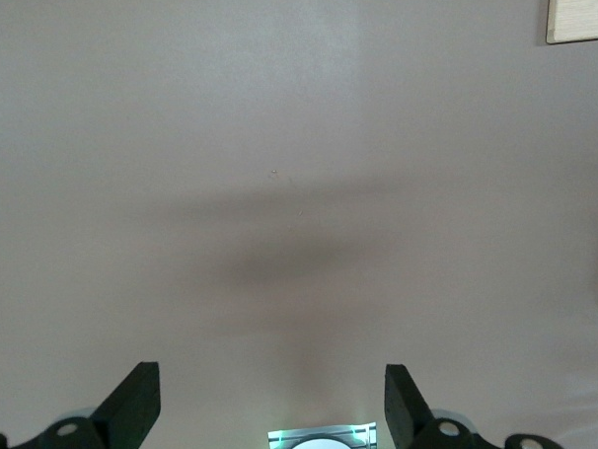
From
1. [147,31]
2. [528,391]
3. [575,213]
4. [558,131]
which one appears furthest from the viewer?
[528,391]

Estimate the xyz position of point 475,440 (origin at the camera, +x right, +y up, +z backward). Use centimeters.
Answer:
(4.7, -5.8, -10.1)

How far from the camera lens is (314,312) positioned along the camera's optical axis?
0.60 meters

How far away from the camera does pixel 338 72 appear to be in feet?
1.66

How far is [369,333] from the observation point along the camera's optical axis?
618 millimetres

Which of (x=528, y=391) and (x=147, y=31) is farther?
(x=528, y=391)

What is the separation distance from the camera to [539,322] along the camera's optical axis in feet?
2.06

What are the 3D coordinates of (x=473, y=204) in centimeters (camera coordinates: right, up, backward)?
(25.8, 2.9, -56.5)

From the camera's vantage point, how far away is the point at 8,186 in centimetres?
52.7

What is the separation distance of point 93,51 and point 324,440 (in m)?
0.70

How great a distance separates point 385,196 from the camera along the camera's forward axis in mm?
556

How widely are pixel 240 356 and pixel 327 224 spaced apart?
0.26 metres

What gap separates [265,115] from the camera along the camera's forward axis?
517 millimetres

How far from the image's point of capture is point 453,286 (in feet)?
1.97

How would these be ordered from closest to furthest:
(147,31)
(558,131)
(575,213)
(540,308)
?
(147,31) → (558,131) → (575,213) → (540,308)

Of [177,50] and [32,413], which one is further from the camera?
[32,413]

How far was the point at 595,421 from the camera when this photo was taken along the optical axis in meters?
0.69

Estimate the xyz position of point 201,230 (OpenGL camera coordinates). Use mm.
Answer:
(-142, -9, -558)

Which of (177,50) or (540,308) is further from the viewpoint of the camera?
(540,308)

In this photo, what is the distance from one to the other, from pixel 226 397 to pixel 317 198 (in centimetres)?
37.3

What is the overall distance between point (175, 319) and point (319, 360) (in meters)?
0.24

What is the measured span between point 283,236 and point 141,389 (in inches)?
17.18

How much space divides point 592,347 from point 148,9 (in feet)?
2.81
